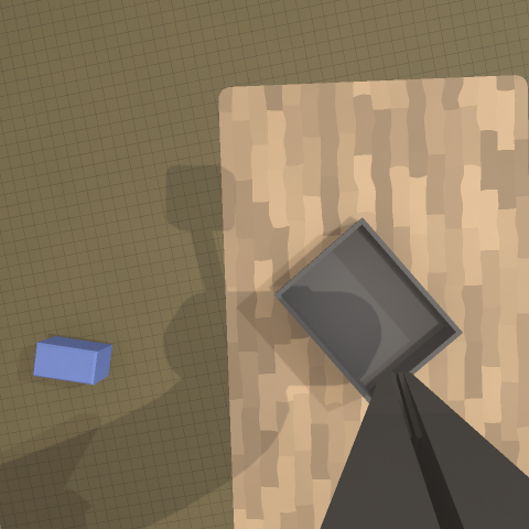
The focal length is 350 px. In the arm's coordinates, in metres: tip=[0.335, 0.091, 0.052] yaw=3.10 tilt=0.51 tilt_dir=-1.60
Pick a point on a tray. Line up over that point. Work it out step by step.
Tray: at (367, 310)
Spot straight below the gripper: (350, 313)
Offset right in the picture: about 0.013 m
Offset up in the picture: about 0.003 m
Picture right, in the arm's axes = (cos(yaw), sin(yaw)) = (cos(3.10), sin(3.10)) = (-0.999, 0.042)
Picture up, in the arm's axes = (-sin(yaw), cos(yaw)) = (-0.042, -0.999)
Move = offset right * picture right + offset up * picture up = 0.013 * (-0.999, 0.042) + 0.003 * (-0.042, -0.999) = (-0.013, -0.002) m
Goal = tip + move = (0.335, 0.091) + (-0.013, -0.002) = (0.322, 0.089) m
Length of the move = sqrt((-0.013)^2 + (-0.002)^2) = 0.013 m
Lined up already (within 0.02 m)? 0.013 < 0.02, so yes
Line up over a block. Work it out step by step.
Block: at (72, 359)
Spot straight below the gripper: (350, 313)
Offset right in the picture: about -0.198 m
Offset up in the picture: about -0.026 m
Picture right, in the arm's axes = (cos(yaw), sin(yaw)) = (cos(3.10), sin(3.10)) = (-0.999, 0.042)
Picture up, in the arm's axes = (-sin(yaw), cos(yaw)) = (-0.042, -0.999)
Move = offset right * picture right + offset up * picture up = -0.198 * (-0.999, 0.042) + (-0.026) * (-0.042, -0.999) = (0.199, 0.018) m
Goal = tip + move = (0.335, 0.091) + (0.199, 0.018) = (0.534, 0.109) m
Length of the move = sqrt(0.199^2 + 0.018^2) = 0.200 m
Lined up already (within 0.02 m)? 0.200 >= 0.02, so no
